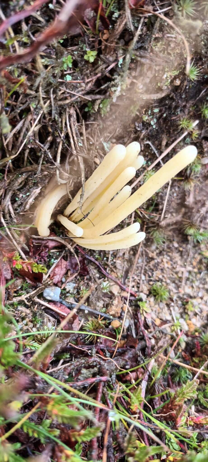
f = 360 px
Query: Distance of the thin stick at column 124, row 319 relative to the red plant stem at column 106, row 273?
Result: approximately 20 mm
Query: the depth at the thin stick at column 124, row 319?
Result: approximately 141 mm
